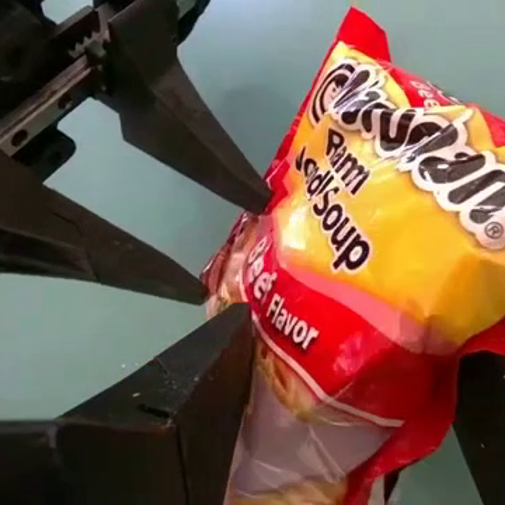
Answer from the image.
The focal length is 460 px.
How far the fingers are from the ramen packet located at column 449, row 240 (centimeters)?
4.2 cm.
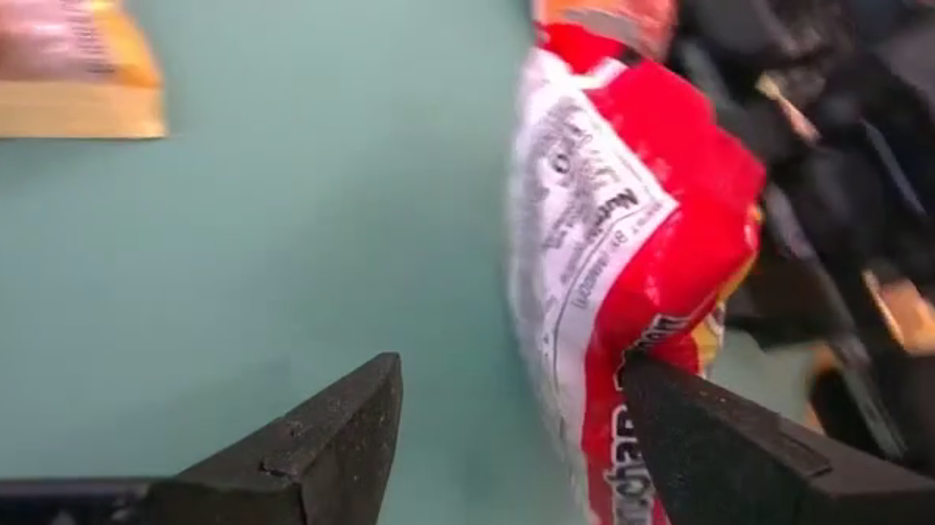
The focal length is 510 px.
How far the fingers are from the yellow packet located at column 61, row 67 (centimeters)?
12.1 cm.
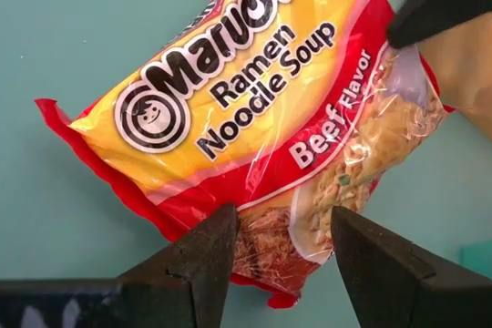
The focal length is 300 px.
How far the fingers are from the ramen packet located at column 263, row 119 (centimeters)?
3.8 cm.
